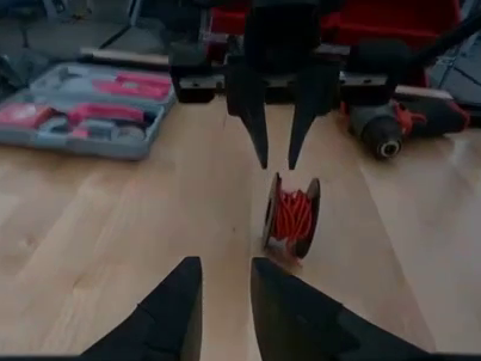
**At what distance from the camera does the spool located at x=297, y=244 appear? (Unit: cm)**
I'd estimate 31.0 cm.

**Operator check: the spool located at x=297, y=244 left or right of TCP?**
Right, I think.

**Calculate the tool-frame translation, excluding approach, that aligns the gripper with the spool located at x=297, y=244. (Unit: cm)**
Shift 7.6 cm right and 7.9 cm down.

